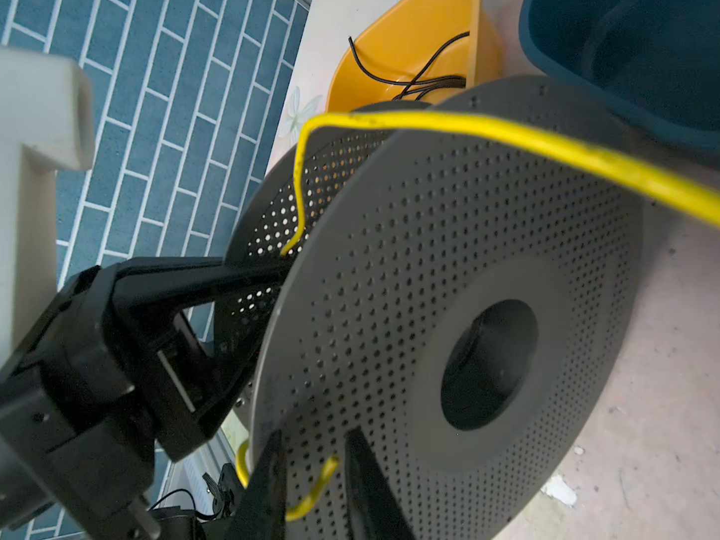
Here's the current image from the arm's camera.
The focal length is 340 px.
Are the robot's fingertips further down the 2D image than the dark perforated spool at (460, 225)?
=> yes
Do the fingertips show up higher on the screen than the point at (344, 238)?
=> no
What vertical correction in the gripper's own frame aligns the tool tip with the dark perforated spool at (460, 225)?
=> 0.047 m up
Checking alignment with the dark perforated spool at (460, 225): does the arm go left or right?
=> right
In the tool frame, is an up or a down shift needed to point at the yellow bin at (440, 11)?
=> up
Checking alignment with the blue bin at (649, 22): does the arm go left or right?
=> right
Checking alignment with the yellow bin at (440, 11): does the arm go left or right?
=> right
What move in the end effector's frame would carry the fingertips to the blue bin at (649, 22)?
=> 0.205 m right / 0.114 m up / 0.175 m forward
